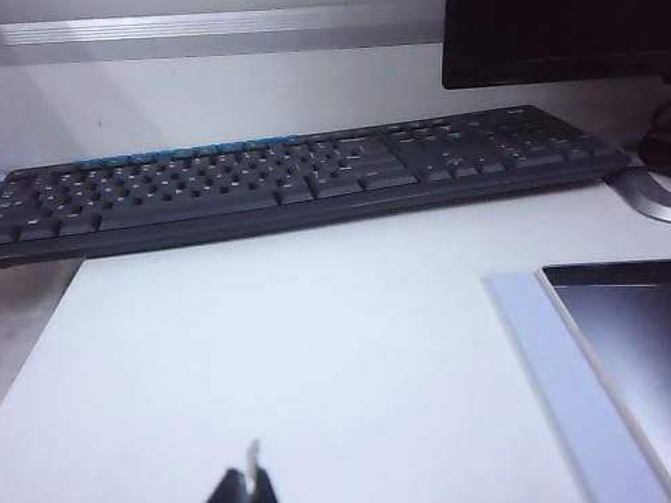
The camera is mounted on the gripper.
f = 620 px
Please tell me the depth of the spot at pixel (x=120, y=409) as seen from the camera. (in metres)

About 0.263 metres

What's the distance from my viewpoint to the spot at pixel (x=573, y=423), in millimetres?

About 249 millimetres

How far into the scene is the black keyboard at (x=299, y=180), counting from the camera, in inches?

About 16.0 inches

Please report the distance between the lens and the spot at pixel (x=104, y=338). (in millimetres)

About 306 millimetres

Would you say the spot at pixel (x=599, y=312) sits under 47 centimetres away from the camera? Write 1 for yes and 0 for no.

1

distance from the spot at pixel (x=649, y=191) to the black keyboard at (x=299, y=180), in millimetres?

About 230 millimetres

